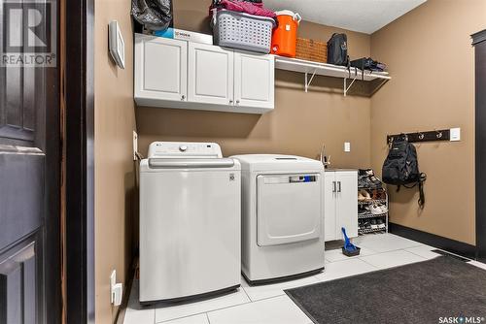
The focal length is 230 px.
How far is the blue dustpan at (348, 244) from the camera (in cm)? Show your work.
Endpoints: (341, 228), (359, 253)
Actual size ≈ 30.7 cm
Size in the image = √((359 - 341)² + (253 - 228)²) = 31 px
Depth = focal length × actual size / size in the image = 230 × 30.7 / 31 = 227.8 cm
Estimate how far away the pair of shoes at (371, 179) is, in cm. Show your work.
Endpoints: (357, 184), (383, 184)
Actual size ≈ 31.5 cm
Size in the image = 383 - 357 = 26 px
Depth = focal length × actual size / size in the image = 230 × 31.5 / 26 = 278.7 cm
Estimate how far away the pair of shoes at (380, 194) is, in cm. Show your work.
Endpoints: (371, 195), (387, 195)
Actual size ≈ 20.5 cm
Size in the image = 387 - 371 = 16 px
Depth = focal length × actual size / size in the image = 230 × 20.5 / 16 = 294.7 cm
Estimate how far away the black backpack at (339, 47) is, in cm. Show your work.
Endpoints: (337, 32), (337, 65)
Actual size ≈ 39.0 cm
Size in the image = 65 - 32 = 33 px
Depth = focal length × actual size / size in the image = 230 × 39.0 / 33 = 271.8 cm
